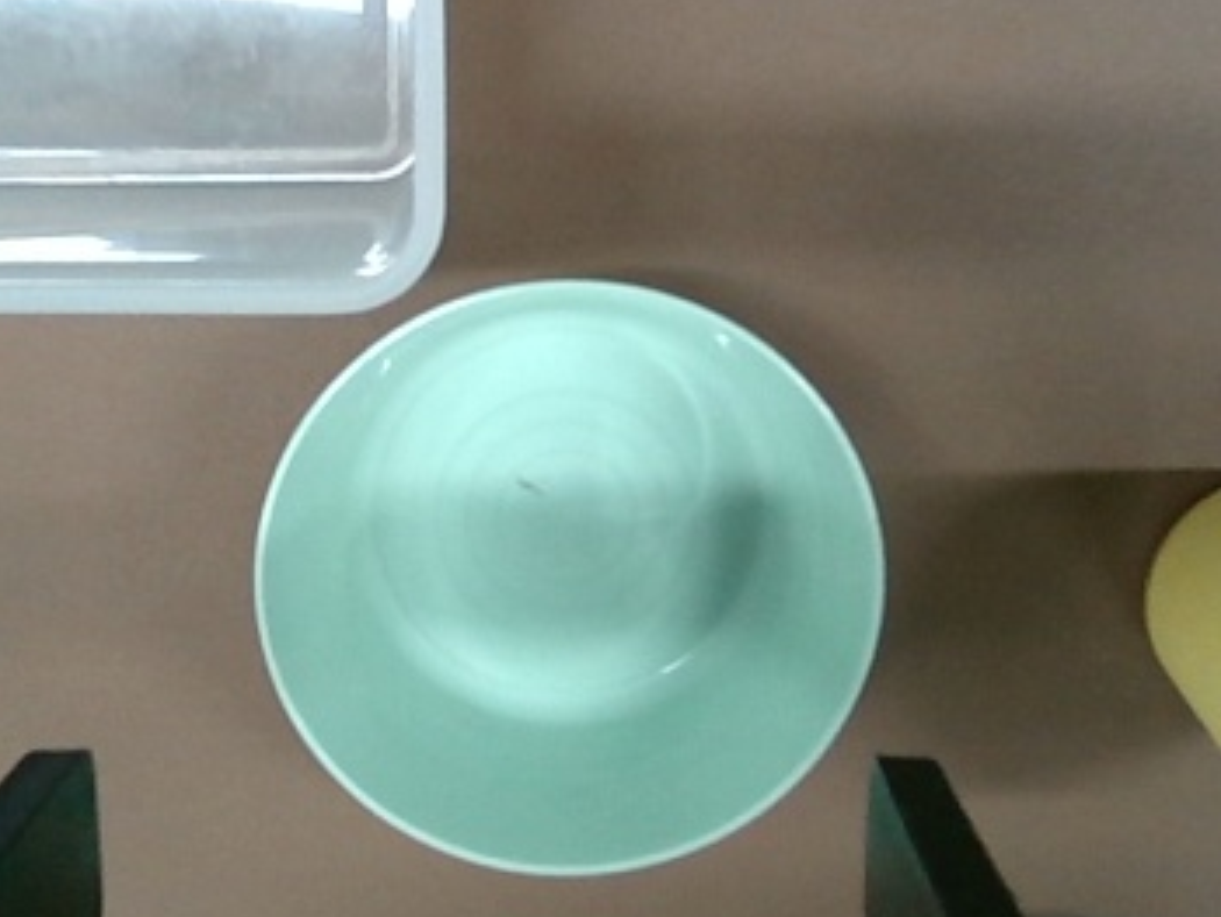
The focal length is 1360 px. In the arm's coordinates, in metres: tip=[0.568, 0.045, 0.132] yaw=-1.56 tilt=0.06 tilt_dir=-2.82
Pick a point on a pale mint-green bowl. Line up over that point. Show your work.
Pale mint-green bowl: at (573, 524)
Where the gripper would land: (508, 524)
Gap right in the picture ≈ 0.015 m
Gap up in the picture ≈ 0.000 m
Picture right, in the arm's axes = (cos(yaw), sin(yaw)) = (cos(-1.56), sin(-1.56)) = (0.011, -1.000)
Picture up, in the arm's axes = (-sin(yaw), cos(yaw)) = (1.000, 0.011)
Move = gap right × picture right + gap up × picture up = 0.015 × (0.011, -1.000) + 0.000 × (1.000, 0.011) = (0.000, -0.015) m
Target = tip + move = (0.568, 0.045) + (0.000, -0.015) = (0.568, 0.030) m
Distance to move = √(0.000² + (-0.015)²) = 0.015 m
Lined up to begin with (within 0.02 m)? 0.015 < 0.02, so yes
